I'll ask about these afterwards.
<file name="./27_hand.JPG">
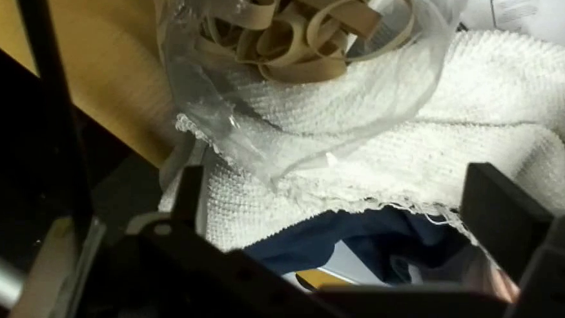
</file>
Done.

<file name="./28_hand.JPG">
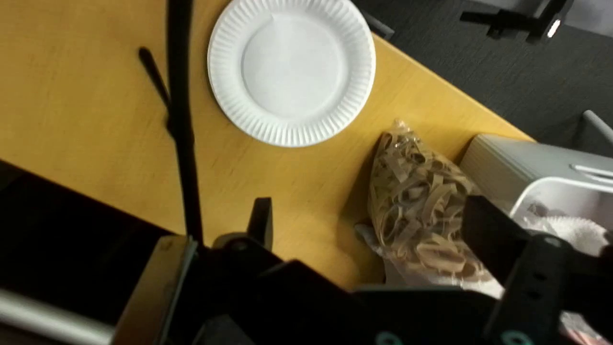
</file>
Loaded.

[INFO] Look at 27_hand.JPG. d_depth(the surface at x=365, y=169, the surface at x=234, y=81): 70mm
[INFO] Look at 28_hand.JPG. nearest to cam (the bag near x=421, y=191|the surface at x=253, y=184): the bag near x=421, y=191
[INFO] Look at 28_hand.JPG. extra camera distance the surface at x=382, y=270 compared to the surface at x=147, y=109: 155mm
